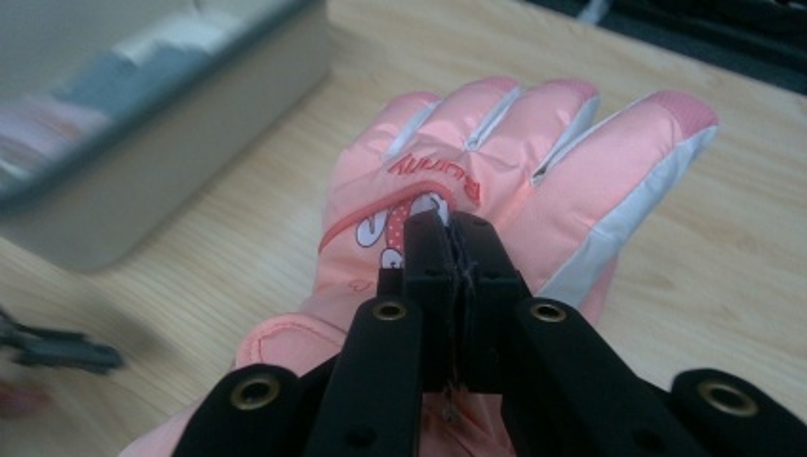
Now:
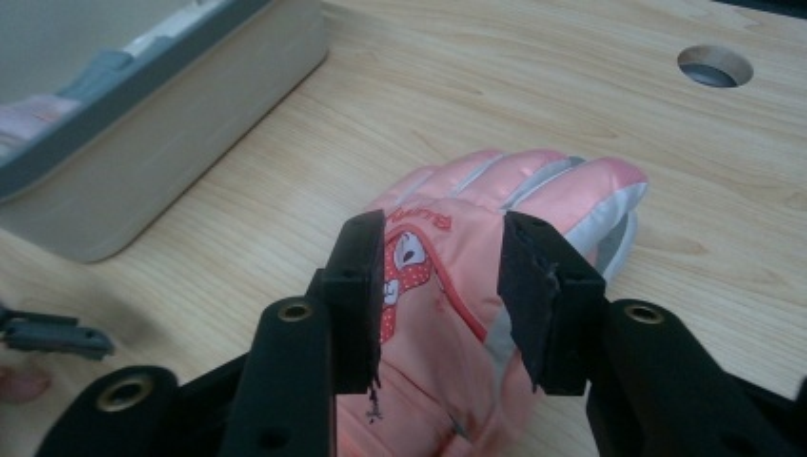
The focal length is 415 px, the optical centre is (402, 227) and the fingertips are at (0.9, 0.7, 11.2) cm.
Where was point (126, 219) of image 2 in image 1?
[130, 232]
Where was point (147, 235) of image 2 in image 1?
[148, 246]
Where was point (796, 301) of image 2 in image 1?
[746, 334]
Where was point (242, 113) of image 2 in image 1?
[248, 129]
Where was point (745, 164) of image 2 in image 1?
[706, 208]
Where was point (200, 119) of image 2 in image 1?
[210, 134]
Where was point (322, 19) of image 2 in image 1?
[327, 38]
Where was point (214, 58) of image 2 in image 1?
[231, 77]
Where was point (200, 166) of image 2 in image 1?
[202, 178]
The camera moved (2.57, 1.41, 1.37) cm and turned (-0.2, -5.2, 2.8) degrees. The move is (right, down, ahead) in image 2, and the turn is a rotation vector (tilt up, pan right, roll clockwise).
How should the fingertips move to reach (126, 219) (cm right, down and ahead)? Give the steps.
Same point in image 1: (130, 232)
Lens distortion: small
Corrected for the turn = (130, 232) rotated by (0.2, 5.2, -2.8) degrees = (181, 242)
Parallax in x = 181 − 126 = 55 px
Pixels from centre = 181 − 402 = -221 px
Depth = (focal length × move right − pixels from centre × move ahead) ÷ parallax = (415 × 2.57 − (-221) × 1.37) ÷ 55 = (1066.55 − (-302.77)) ÷ 55 = 1369.32 ÷ 55 = 24.9 cm
Right of the camera = (x − centre x) × depth ÷ focal length = (126 − 402) × 24.9 ÷ 415 = -16.6 cm
Down from the camera = (y − centre y) × depth ÷ focal length = (219 − 227) × 24.9 ÷ 415 = -0.5 cm
From the fingertips = (right, down, depth) − fingertips = (-16.6, -0.5, 24.9) − (0.9, 0.7, 11.2) = (-17.5, -1.2, 13.7) cm
If I closed now, would that point be between the fingertips? no
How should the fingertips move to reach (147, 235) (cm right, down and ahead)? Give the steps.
Same point in image 1: (148, 246)
Lens distortion: small
Corrected for the turn = (148, 246) rotated by (0.2, 5.2, -2.8) degrees = (198, 255)
Parallax in x = 198 − 147 = 51 px
Pixels from centre = 198 − 402 = -204 px
Depth = (focal length × move right − pixels from centre × move ahead) ÷ parallax = (415 × 2.57 − (-204) × 1.37) ÷ 51 = (1066.55 − (-279.48)) ÷ 51 = 1346.03 ÷ 51 = 26.4 cm
Right of the camera = (x − centre x) × depth ÷ focal length = (147 − 402) × 26.4 ÷ 415 = -16.2 cm
Down from the camera = (y − centre y) × depth ÷ focal length = (235 − 227) × 26.4 ÷ 415 = 0.5 cm
From the fingertips = (right, down, depth) − fingertips = (-16.2, 0.5, 26.4) − (0.9, 0.7, 11.2) = (-17.1, -0.2, 15.2) cm
If I closed now, would that point be between the fingertips? no
